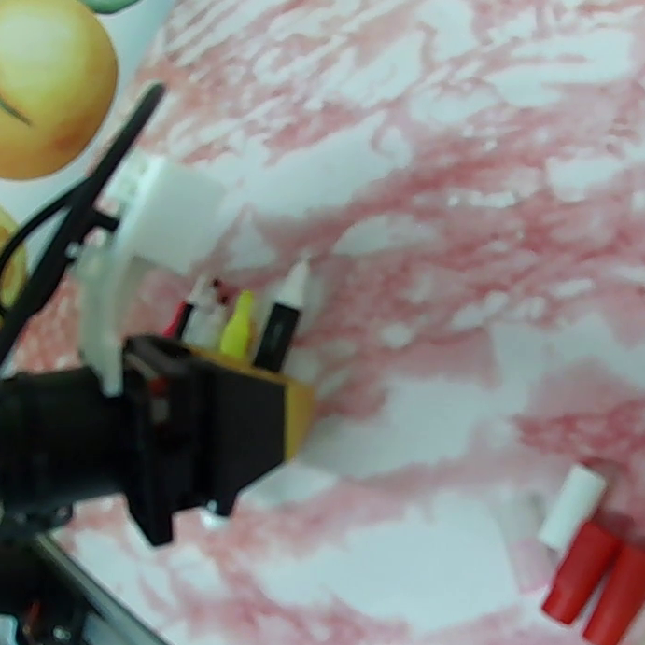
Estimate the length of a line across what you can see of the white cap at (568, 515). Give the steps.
Actual size: about 3.2 cm
Endpoints: (551, 548), (593, 471)
Size in the image = sqrt((593 - 551)^2 + (548 - 471)^2) = 88 px
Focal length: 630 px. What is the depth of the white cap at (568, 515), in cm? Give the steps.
Distance = focal length * actual size / size in the image = 630 * 3.2 / 88 = 22.9 cm
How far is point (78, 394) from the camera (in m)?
0.22
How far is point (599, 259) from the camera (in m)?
0.25
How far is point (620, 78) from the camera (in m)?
0.26
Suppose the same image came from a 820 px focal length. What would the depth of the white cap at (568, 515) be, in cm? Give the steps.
Distance = focal length * actual size / size in the image = 820 * 3.2 / 88 = 29.8 cm
